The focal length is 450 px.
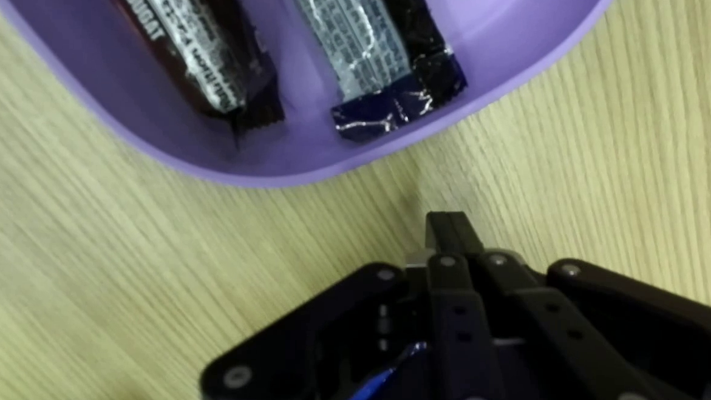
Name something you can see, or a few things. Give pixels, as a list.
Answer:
- bag (368, 391)

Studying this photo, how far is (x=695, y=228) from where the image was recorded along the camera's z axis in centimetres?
22.0

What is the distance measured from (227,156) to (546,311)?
107mm

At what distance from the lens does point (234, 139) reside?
0.154 metres

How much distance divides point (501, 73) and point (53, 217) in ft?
0.585

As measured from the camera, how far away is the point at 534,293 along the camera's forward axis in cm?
10.4

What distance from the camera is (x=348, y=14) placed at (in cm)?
13.9

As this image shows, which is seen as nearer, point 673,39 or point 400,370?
point 400,370

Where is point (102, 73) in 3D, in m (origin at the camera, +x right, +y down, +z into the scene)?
(-0.076, -0.038, 0.135)

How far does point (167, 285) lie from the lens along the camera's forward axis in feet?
0.645

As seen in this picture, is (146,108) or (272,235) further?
(272,235)

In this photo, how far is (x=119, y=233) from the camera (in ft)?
0.601

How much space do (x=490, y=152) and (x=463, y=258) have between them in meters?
0.075

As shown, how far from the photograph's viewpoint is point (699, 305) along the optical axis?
10.3 centimetres

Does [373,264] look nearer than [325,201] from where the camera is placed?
Yes

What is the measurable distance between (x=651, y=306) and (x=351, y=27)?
113 millimetres

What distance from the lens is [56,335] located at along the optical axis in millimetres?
201

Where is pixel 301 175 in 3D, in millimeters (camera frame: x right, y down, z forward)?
(-18, -8, 145)
